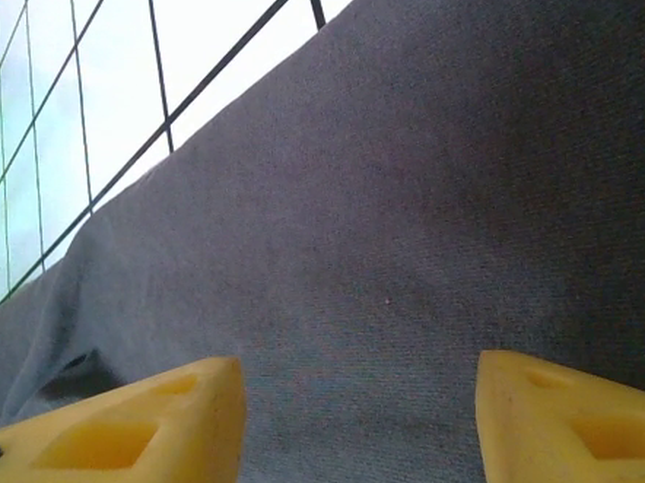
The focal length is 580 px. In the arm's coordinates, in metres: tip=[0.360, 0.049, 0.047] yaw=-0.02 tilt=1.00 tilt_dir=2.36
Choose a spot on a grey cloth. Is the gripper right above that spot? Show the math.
Grey cloth: at (539, 146)
Where the gripper would land: (473, 359)
Offset right in the picture ≈ 0.019 m
Offset up in the picture ≈ 0.039 m
Picture right, in the arm's axes = (cos(yaw), sin(yaw)) = (cos(-0.02), sin(-0.02)) = (1.000, -0.020)
Picture up, in the arm's axes = (-sin(yaw), cos(yaw)) = (0.020, 1.000)
Move = offset right * picture right + offset up * picture up = 0.019 * (1.000, -0.020) + 0.039 * (0.020, 1.000) = (0.020, 0.039) m
New position = tip + move = (0.360, 0.049) + (0.020, 0.039) = (0.380, 0.088) m
Distance to move = sqrt(0.020^2 + 0.039^2) = 0.044 m
Lined up (within 0.02 m)? 0.044 >= 0.02, so no
